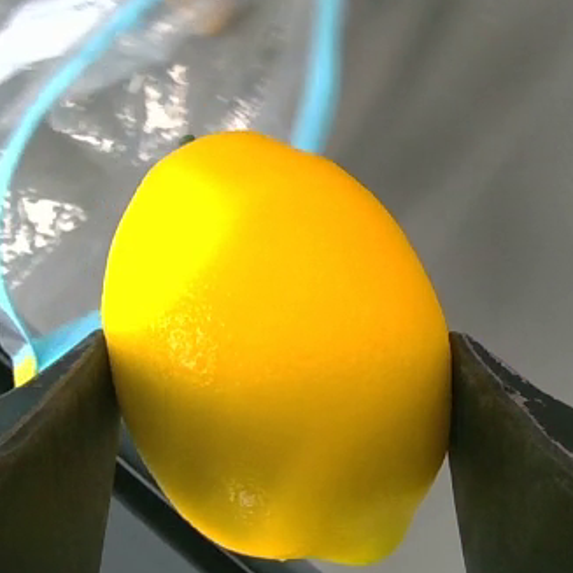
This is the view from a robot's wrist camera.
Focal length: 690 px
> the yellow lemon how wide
Roughly 63 mm.
